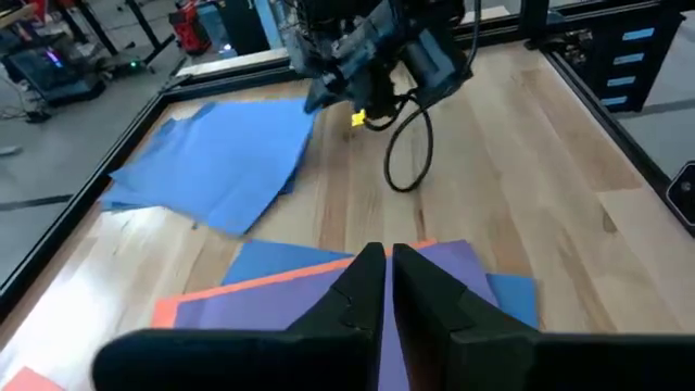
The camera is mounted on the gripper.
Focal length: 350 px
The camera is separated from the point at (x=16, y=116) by 338 cm.
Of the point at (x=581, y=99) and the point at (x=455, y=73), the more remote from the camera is the point at (x=581, y=99).
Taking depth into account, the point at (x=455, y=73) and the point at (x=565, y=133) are 19 cm apart.
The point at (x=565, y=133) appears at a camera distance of 45 cm.
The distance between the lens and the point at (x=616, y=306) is 29 cm.
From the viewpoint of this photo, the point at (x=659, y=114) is 138 cm away.
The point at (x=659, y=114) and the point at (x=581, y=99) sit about 129 cm from each other.
